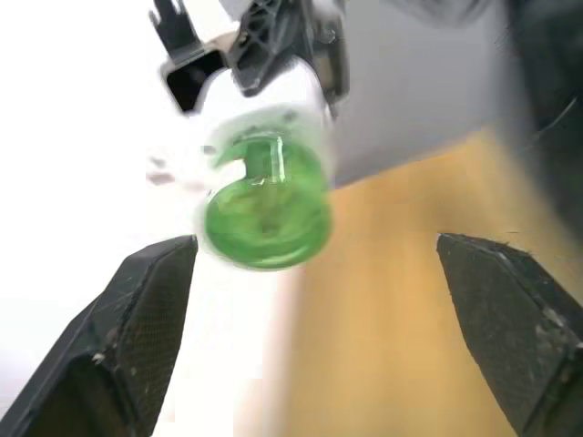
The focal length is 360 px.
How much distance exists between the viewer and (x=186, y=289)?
0.090 meters

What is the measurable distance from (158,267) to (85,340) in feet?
0.063

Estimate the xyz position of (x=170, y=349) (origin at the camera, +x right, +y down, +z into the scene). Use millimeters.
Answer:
(-26, 28, 77)

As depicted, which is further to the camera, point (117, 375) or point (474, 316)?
point (474, 316)

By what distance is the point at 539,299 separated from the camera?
6.3cm

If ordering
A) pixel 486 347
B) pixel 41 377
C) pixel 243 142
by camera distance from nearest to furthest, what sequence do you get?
pixel 41 377, pixel 486 347, pixel 243 142

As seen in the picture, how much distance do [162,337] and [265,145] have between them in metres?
0.070

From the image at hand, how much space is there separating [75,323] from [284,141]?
0.271 feet

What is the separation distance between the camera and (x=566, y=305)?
0.062m

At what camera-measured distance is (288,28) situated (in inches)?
5.69

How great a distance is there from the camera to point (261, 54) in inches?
5.35

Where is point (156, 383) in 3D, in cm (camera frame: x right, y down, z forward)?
(-2.7, 3.3, 7.0)

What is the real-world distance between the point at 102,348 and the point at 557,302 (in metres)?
0.079

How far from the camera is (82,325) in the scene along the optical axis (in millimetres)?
61

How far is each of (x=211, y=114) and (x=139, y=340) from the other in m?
0.098

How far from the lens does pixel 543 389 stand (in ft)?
0.206

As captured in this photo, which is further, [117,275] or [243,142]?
[243,142]

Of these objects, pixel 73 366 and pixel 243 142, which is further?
pixel 243 142

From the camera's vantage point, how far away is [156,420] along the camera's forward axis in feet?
0.227

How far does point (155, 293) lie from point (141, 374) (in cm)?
1.5

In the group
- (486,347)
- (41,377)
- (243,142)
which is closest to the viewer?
(41,377)

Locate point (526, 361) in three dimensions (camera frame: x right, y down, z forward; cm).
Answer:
(4.5, 2.7, 6.7)

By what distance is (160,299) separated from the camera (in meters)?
0.073
